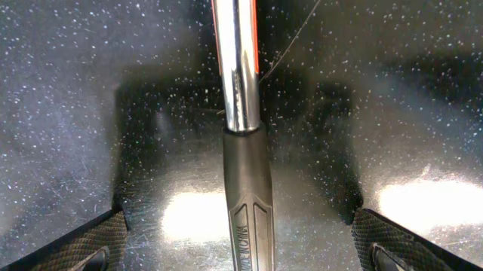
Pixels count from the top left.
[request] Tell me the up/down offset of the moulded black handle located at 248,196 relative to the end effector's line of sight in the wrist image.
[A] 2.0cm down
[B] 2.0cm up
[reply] B
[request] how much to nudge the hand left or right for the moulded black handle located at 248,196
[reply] 0.3cm right.
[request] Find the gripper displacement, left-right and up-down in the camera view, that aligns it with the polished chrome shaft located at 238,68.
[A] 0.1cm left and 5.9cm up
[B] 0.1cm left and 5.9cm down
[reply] A
